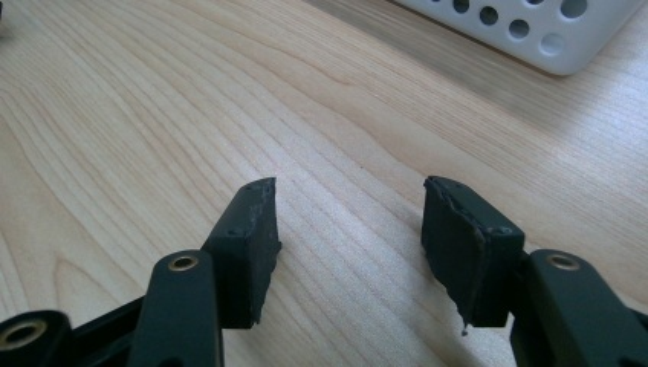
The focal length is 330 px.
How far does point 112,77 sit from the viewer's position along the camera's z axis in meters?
0.165

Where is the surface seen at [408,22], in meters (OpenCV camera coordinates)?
(0.044, -0.083, 0.170)

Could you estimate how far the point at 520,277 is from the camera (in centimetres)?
6.6

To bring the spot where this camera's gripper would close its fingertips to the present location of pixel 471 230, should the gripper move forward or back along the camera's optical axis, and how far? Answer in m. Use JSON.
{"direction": "back", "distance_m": 0.043}

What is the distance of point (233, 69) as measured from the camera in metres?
0.161

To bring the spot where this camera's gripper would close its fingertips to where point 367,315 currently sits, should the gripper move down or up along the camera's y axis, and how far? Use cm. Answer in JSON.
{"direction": "down", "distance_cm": 3.3}

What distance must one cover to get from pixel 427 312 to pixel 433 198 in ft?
0.120

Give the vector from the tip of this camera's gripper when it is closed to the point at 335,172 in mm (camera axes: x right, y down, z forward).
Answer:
(-4, -11, 13)

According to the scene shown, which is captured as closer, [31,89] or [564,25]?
[564,25]

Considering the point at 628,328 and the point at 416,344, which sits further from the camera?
the point at 416,344

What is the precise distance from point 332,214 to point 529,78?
107mm

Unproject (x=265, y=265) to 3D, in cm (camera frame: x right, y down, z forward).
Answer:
(-1.4, 2.0, 7.9)

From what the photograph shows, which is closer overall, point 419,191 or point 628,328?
point 628,328

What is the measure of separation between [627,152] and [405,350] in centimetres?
11.0

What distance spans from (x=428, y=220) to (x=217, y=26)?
15.7cm

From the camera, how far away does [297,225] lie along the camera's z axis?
0.116 metres

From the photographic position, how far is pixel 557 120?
0.430 feet

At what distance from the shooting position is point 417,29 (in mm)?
166

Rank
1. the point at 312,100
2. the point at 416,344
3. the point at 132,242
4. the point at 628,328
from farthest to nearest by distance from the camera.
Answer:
the point at 312,100, the point at 132,242, the point at 416,344, the point at 628,328

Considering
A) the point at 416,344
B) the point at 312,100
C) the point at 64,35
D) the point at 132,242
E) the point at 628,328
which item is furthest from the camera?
the point at 64,35

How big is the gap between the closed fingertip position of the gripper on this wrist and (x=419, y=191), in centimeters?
2.7

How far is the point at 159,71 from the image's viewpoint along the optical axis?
6.46 inches

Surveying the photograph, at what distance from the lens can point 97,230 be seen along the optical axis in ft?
0.396

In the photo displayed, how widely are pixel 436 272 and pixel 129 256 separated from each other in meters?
0.102

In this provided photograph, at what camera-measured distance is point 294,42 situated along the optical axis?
6.63 inches

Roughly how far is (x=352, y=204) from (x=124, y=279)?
81mm

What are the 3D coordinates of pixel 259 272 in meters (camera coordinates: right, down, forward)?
(-0.014, 0.020, 0.074)
